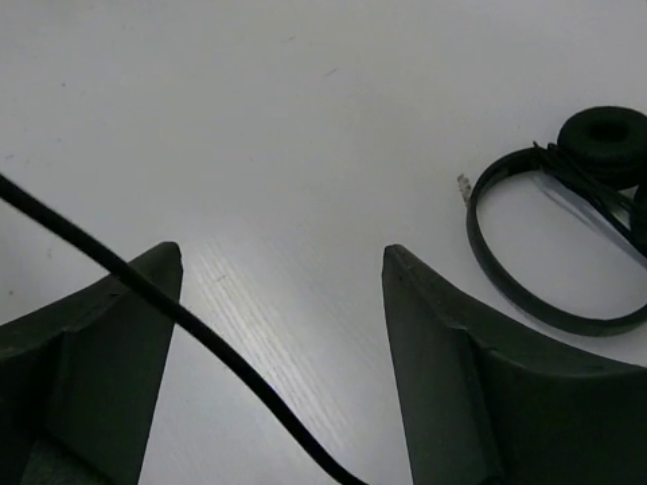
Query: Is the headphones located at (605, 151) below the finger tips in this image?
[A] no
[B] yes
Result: A
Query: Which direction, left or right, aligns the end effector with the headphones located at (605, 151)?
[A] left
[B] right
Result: B
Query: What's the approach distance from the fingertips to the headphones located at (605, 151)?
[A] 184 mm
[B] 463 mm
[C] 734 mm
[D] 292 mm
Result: A
